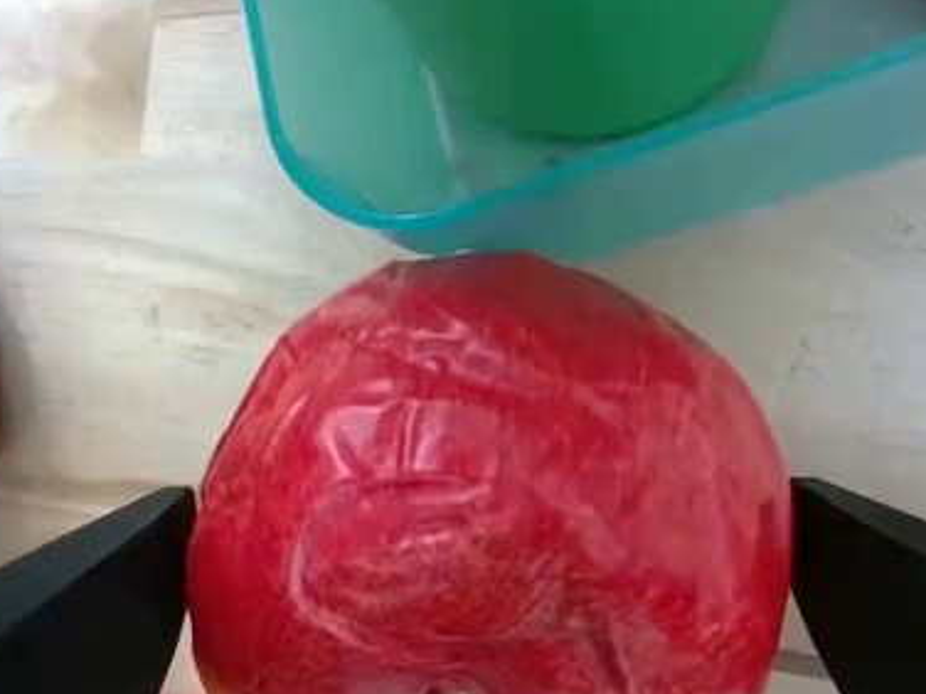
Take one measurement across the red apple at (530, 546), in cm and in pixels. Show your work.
True span: about 6.6 cm
Endpoints: (190, 546), (791, 546)
Span in the image = 791 - 190 = 601 px
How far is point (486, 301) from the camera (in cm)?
8.8
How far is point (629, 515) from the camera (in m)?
0.075
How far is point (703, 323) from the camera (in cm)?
14.3
